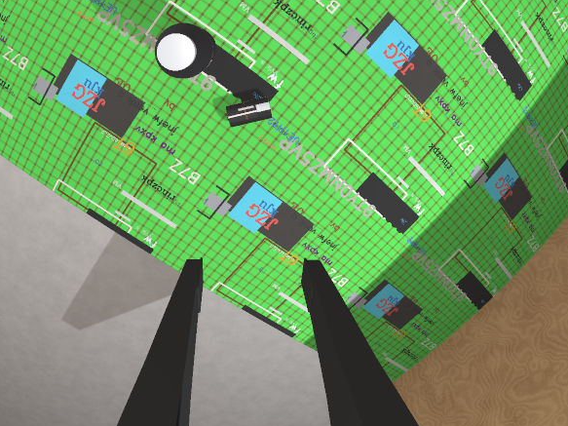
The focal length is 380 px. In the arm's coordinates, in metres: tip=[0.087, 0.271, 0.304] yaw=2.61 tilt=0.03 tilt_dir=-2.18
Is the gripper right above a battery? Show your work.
Battery: at (248, 111)
Going straight down, the gripper lands at: (239, 124)
Gap right in the picture ≈ 0.011 m
Gap up in the picture ≈ 0.017 m
Picture right, in the arm's axes = (cos(yaw), sin(yaw)) = (cos(2.61), sin(2.61)) = (-0.862, 0.507)
Picture up, in the arm's axes = (-sin(yaw), cos(yaw)) = (-0.507, -0.862)
Move = gap right · picture right + gap up · picture up = 0.011 · (-0.862, 0.507) + 0.017 · (-0.507, -0.862) = (-0.018, -0.009) m
Target = tip + move = (0.087, 0.271) + (-0.018, -0.009) = (0.069, 0.262) m
Length of the move = √((-0.018)² + (-0.009)²) = 0.02012 m
Lined up (within 0.02 m)? 0.02012 ≥ 0.02, so no
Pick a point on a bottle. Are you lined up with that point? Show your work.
Bottle: at (184, 50)
Going straight down, the gripper lands at: (239, 124)
Gap right in the picture ≈ -0.046 m
Gap up in the picture ≈ 0.090 m
Picture right, in the arm's axes = (cos(yaw), sin(yaw)) = (cos(2.61), sin(2.61)) = (-0.862, 0.507)
Picture up, in the arm's axes = (-sin(yaw), cos(yaw)) = (-0.507, -0.862)
Move = gap right · picture right + gap up · picture up = -0.046 · (-0.862, 0.507) + 0.090 · (-0.507, -0.862) = (-0.006, -0.101) m
Target = tip + move = (0.087, 0.271) + (-0.006, -0.101) = (0.081, 0.170) m
Length of the move = √((-0.006)² + (-0.101)²) = 0.101 m
Lined up (within 0.02 m)? 0.101 ≥ 0.02, so no
